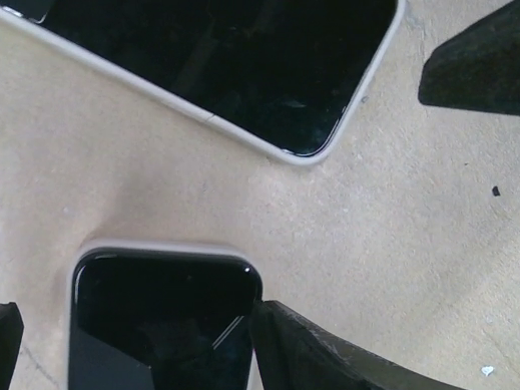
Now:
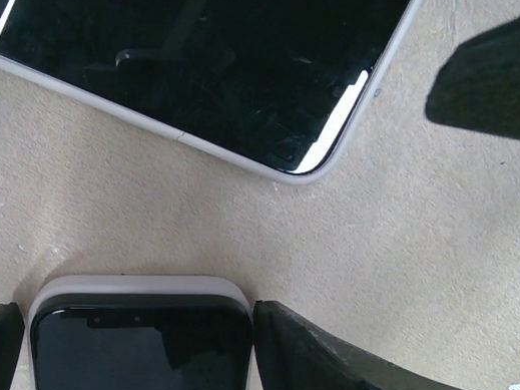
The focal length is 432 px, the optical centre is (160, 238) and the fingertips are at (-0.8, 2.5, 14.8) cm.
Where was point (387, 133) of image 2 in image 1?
[373, 133]
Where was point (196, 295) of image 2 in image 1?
[214, 254]
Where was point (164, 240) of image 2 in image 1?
[188, 211]
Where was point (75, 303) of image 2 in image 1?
[112, 253]
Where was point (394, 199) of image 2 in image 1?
[379, 188]
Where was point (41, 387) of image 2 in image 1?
[73, 350]
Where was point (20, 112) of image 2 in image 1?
[78, 95]
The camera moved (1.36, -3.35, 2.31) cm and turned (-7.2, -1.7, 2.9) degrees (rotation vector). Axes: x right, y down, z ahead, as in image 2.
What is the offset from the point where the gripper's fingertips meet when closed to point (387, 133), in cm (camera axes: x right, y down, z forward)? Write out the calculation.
In image 1: (373, 133)
Lens distortion: small
With the camera's turn undone = (373, 133) rotated by (7.2, 1.7, -2.9) degrees = (391, 59)
Disparity in y = 59 - 133 = -74 px
Pixels from centre = 59 - 238 = -179 px
Depth = (focal length * move down - pixels from centre * move ahead) / disparity = (432 * (-3.35) - (-179) * 2.31) / (-74) = (-1447.2 - (-413.49)) / (-74) = -1033.71 / (-74) = 14.0 cm
Right of the camera = (x - centre x) * depth / focal length = (387 - 160) * 14.0 / 432 = 7.4 cm
Down from the camera = (y - centre y) * depth / focal length = (133 - 238) * 14.0 / 432 = -3.4 cm
From the fingertips = (right, down, depth) - fingertips = (7.4, -3.4, 14.0) - (-0.8, 2.5, 14.8) = (8.2, -5.9, -0.8) cm
Would the fingertips close on that exact spot? no
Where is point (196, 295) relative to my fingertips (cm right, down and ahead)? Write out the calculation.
In image 1: (214, 254)
Lens distortion: small
With the camera's turn undone = (214, 254) rotated by (7.2, 1.7, -2.9) degrees = (227, 196)
Disparity in y = 196 - 295 = -99 px
Pixels from centre = 196 - 238 = -42 px
Depth = (focal length * move down - pixels from centre * move ahead) / disparity = (432 * (-3.35) - (-42) * 2.31) / (-99) = (-1447.2 - (-97.02)) / (-99) = -1350.18 / (-99) = 13.6 cm
Right of the camera = (x - centre x) * depth / focal length = (196 - 160) * 13.6 / 432 = 1.1 cm
Down from the camera = (y - centre y) * depth / focal length = (295 - 238) * 13.6 / 432 = 1.8 cm
From the fingertips = (right, down, depth) - fingertips = (1.1, 1.8, 13.6) - (-0.8, 2.5, 14.8) = (1.9, -0.7, -1.2) cm
Would the fingertips close on that exact spot? maybe
